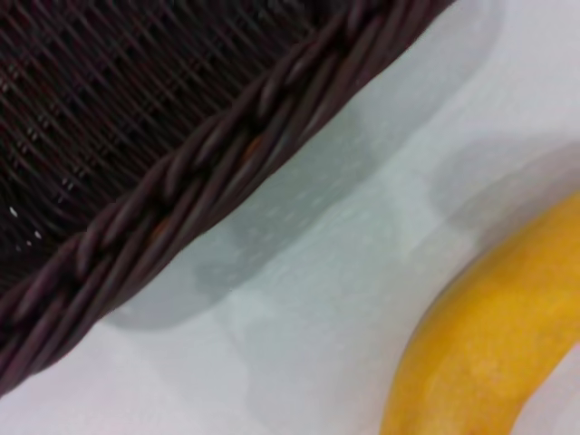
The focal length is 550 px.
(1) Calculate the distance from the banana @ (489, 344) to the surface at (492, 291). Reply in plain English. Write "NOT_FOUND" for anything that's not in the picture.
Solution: Close to 18 mm.
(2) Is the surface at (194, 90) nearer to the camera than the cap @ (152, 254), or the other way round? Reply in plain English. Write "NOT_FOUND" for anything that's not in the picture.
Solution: NOT_FOUND
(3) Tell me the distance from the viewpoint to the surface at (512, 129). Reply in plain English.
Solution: I'd estimate 221 mm.
